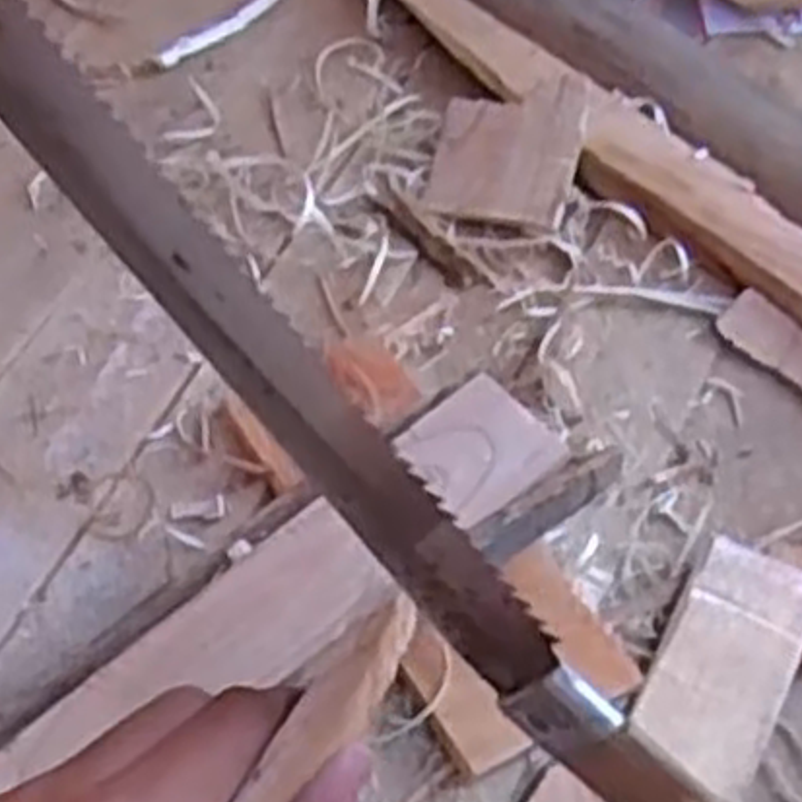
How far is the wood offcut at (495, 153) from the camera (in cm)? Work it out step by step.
Opposite edges: (434, 153), (579, 153)
True size ≈ 8.7 cm
Apparent size = 579 − 434 = 145 px
Focal length ≈ 1370 px
Depth = focal length × true size / apparent size = 1370 × 8.7 / 145 = 82.2 cm
